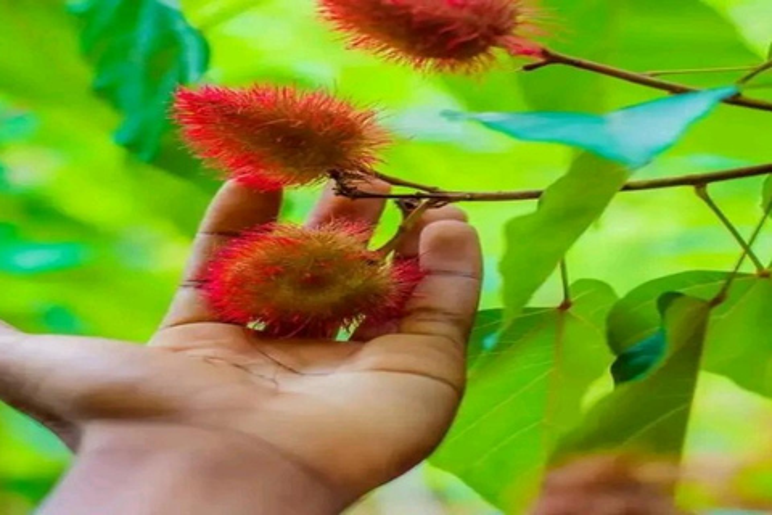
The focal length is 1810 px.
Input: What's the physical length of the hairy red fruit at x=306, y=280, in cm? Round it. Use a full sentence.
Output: Lengthwise, the hairy red fruit at x=306, y=280 comes in at around 6 centimetres.
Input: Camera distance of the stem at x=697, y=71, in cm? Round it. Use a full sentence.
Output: In camera coordinates, the stem at x=697, y=71 has a depth of 52 centimetres.
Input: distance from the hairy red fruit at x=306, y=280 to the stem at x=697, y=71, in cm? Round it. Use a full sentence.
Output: Taking depth into account, the hairy red fruit at x=306, y=280 and the stem at x=697, y=71 are 13 centimetres apart.
